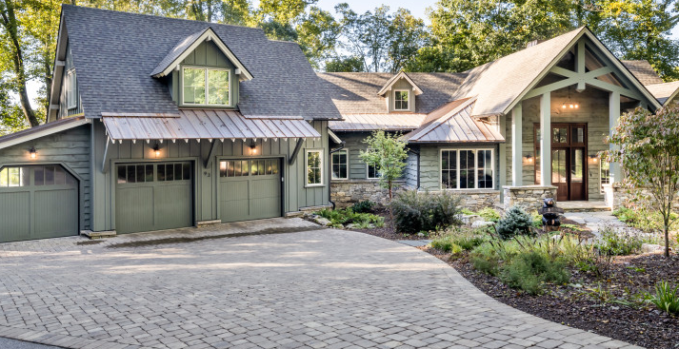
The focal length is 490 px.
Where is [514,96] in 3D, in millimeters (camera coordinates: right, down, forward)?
(6098, -2717, 16710)

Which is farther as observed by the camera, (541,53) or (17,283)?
(541,53)

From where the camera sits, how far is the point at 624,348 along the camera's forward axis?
4904mm

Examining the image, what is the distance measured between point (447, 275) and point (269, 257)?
405 cm

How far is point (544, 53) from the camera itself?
17.9m

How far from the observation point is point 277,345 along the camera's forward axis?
5.43 m

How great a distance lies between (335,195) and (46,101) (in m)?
17.5

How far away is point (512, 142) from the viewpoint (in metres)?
17.5

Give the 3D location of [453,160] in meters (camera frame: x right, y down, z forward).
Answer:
(4.35, -0.55, 18.49)

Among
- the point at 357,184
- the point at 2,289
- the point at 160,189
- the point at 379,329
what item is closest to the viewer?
the point at 379,329

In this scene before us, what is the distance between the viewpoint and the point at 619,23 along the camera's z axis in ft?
93.7

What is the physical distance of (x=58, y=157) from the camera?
13275 millimetres

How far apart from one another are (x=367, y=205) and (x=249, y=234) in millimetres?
5575

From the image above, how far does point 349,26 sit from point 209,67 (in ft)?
73.5

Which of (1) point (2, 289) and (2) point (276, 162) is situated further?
(2) point (276, 162)

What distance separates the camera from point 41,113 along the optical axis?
90.6ft

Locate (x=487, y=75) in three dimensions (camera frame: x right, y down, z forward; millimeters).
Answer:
(6863, -4601, 22348)

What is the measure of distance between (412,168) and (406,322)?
13.7 meters

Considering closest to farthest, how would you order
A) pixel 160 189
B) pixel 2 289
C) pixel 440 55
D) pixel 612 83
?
pixel 2 289 < pixel 160 189 < pixel 612 83 < pixel 440 55

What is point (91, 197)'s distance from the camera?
44.8 ft

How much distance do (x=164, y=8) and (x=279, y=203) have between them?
1891 cm

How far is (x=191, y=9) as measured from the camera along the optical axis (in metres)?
30.4
